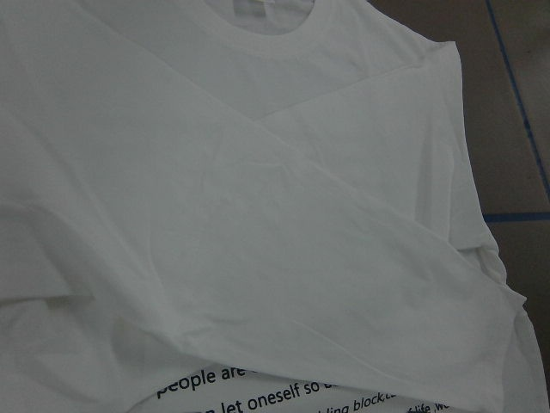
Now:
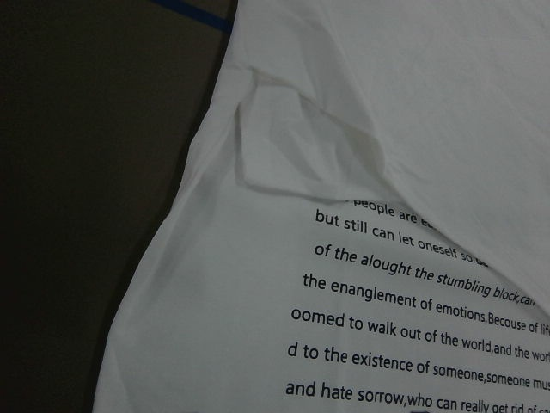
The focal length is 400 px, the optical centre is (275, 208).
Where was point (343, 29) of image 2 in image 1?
[96, 180]
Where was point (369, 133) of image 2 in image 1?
[155, 302]
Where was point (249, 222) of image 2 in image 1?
out of view
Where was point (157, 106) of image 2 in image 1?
out of view
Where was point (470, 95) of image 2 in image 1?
[279, 190]
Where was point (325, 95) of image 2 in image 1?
[84, 281]
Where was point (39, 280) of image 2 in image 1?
out of view
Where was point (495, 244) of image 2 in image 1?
[343, 352]
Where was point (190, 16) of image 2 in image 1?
out of view
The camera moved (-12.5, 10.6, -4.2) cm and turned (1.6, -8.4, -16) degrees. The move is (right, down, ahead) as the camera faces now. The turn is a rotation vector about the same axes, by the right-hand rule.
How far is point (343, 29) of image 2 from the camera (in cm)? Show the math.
Match in image 1: (96, 180)
Lens distortion: small
With the camera's turn undone = (96, 180) rotated by (-1.6, 8.4, 16) degrees = (174, 154)
Parallax in x = 174 − 343 = -169 px
Pixels from centre = 174 − 275 = -101 px
Depth = (focal length × move right − pixels from centre × move ahead) ÷ parallax = (400 × (-12.5) − (-101) × (-4.2)) ÷ (-169) = (-5000 − 424.2) ÷ (-169) = -5424.2 ÷ (-169) = 32.1 cm
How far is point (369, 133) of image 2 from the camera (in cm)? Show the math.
Match in image 1: (155, 302)
Lens distortion: small
With the camera's turn undone = (155, 302) rotated by (-1.6, 8.4, 16) degrees = (194, 282)
Parallax in x = 194 − 369 = -175 px
Pixels from centre = 194 − 275 = -81 px
Depth = (focal length × move right − pixels from centre × move ahead) ÷ parallax = (400 × (-12.5) − (-81) × (-4.2)) ÷ (-175) = (-5000 − 340.2) ÷ (-175) = -5340.2 ÷ (-175) = 30.5 cm
